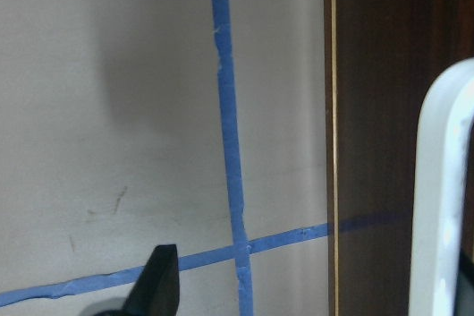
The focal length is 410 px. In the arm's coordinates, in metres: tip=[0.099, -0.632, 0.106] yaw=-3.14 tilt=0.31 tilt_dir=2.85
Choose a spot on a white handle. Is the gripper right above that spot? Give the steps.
White handle: pixel (455, 97)
Where the gripper would land: (239, 160)
Error right in the image ≈ 0.035 m
Error up in the image ≈ 0.064 m
Image right, in the arm's axes = (cos(yaw), sin(yaw)) = (cos(-3.14), sin(-3.14)) = (-1.000, -0.002)
Image up, in the arm's axes = (-sin(yaw), cos(yaw)) = (0.002, -1.000)
Move = error right * image right + error up * image up = 0.035 * (-1.000, -0.002) + 0.064 * (0.002, -1.000) = (-0.035, -0.064) m
Target = tip + move = (0.099, -0.632) + (-0.035, -0.064) = (0.064, -0.696) m
Length of the move = sqrt((-0.035)^2 + (-0.064)^2) = 0.073 m
Lined up (within 0.02 m)? 0.073 >= 0.02, so no
